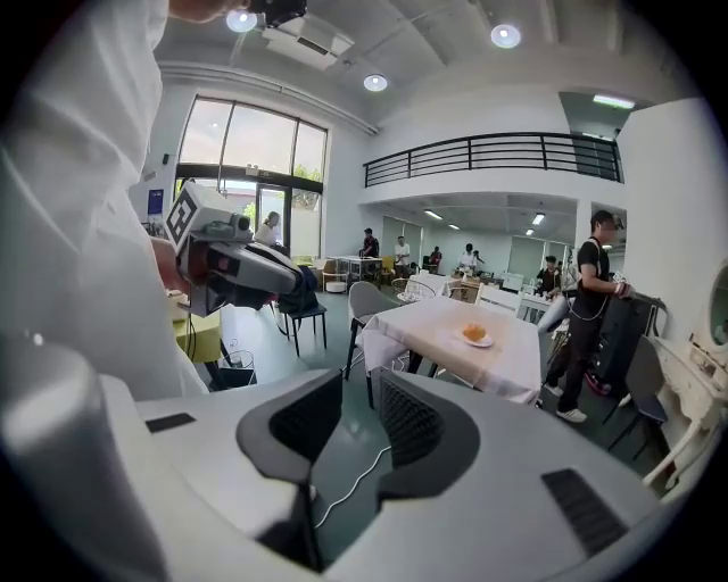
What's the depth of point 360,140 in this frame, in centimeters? 430 centimeters
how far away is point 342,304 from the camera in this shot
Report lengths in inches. 125 inches
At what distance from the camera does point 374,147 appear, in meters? 4.36 meters
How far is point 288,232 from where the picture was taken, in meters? 3.94 meters
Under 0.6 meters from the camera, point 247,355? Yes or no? No
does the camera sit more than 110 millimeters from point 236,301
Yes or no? Yes
